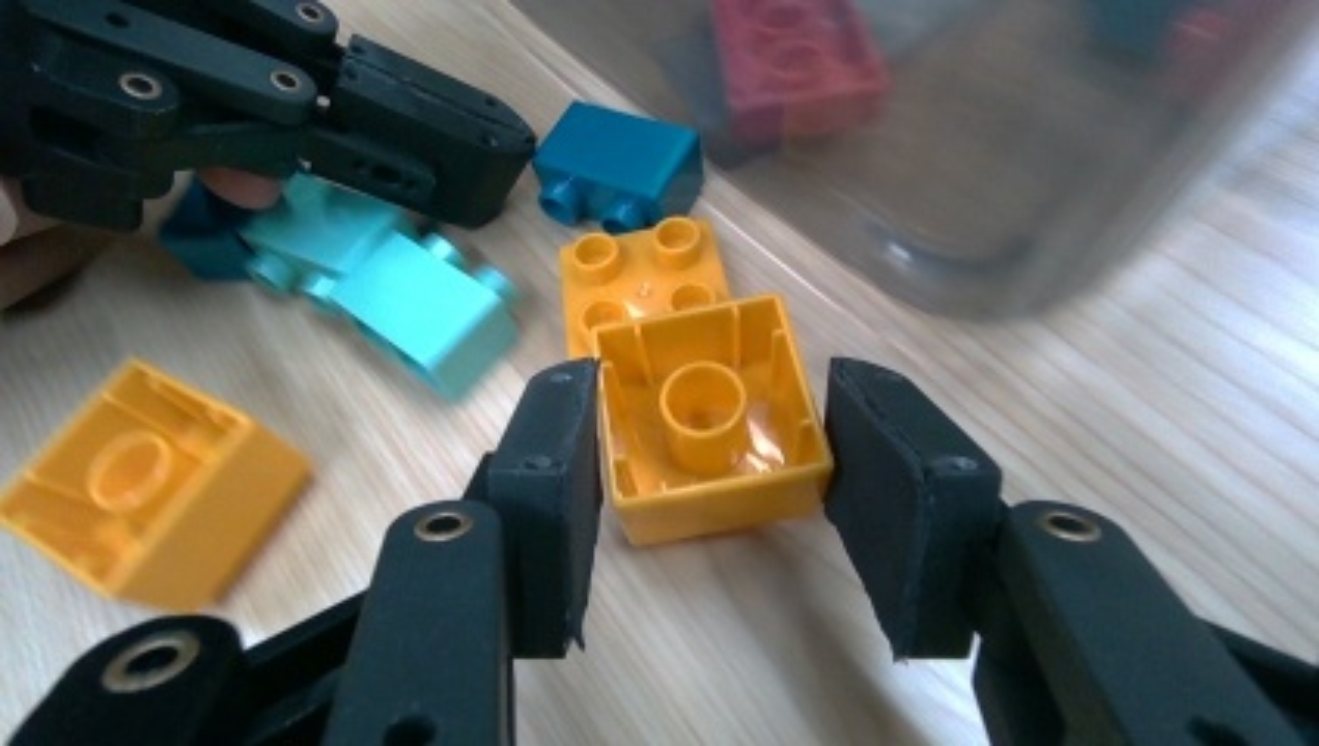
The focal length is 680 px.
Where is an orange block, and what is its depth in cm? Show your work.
Location: (153, 492)
Opposite edges: (66, 427), (247, 559)
Size in pixels = sqrt((247 - 66)**2 + (559 - 427)**2) = 224 px
True size ~ 3.7 cm
Distance = focal length * true size / size in pixels = 680 * 3.7 / 224 = 11.2 cm
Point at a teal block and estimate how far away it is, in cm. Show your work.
Location: (427, 309)
Opposite edges: (367, 256), (498, 356)
Size in pixels = sqrt((498 - 367)**2 + (356 - 256)**2) = 165 px
True size ~ 3.3 cm
Distance = focal length * true size / size in pixels = 680 * 3.3 / 165 = 13.6 cm
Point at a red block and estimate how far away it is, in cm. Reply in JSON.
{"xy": [797, 54], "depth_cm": 15.9}
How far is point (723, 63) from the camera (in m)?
0.174
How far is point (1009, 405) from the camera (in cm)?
11.9
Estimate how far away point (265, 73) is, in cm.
11.4
